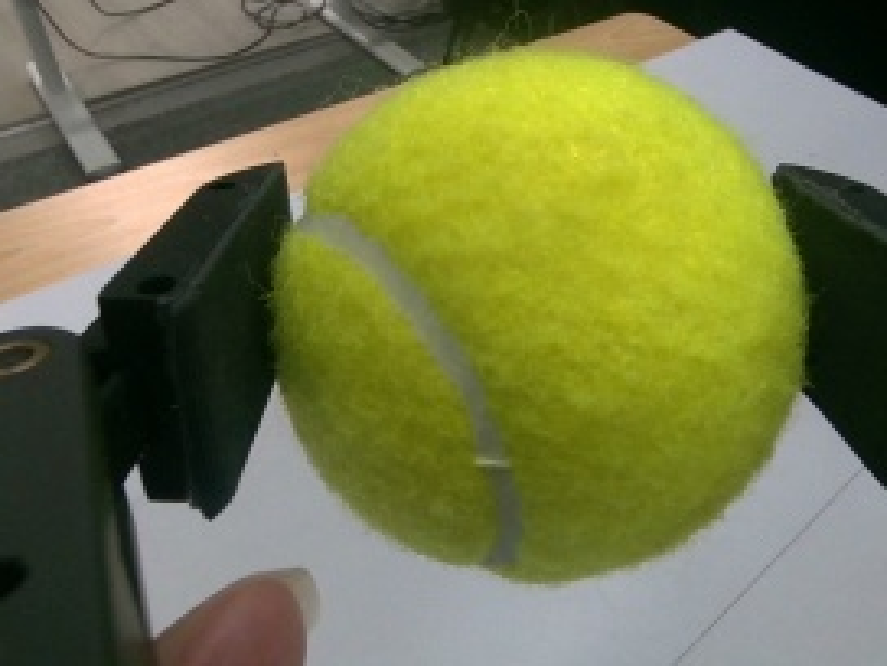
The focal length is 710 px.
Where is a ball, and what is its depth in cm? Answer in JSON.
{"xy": [542, 318], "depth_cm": 7.5}
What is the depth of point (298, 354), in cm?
9.0
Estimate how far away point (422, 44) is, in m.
2.01
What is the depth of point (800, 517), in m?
0.28
